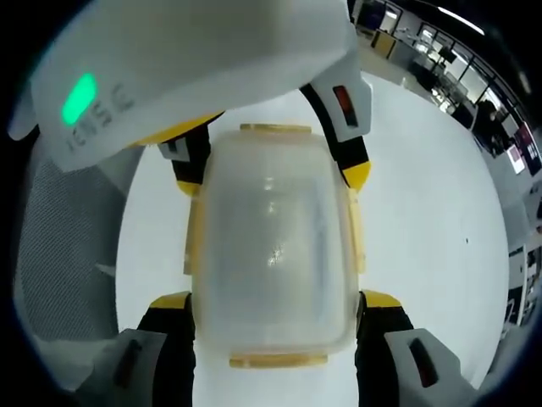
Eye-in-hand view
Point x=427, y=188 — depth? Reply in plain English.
Its depth is about 224 millimeters.

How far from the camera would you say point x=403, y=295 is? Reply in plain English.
Approximately 163 millimeters.

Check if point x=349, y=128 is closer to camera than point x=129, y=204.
Yes

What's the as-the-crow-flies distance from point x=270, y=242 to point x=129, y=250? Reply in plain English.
Estimated: 177 millimeters.

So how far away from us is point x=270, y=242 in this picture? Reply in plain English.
The depth is 155 millimeters.

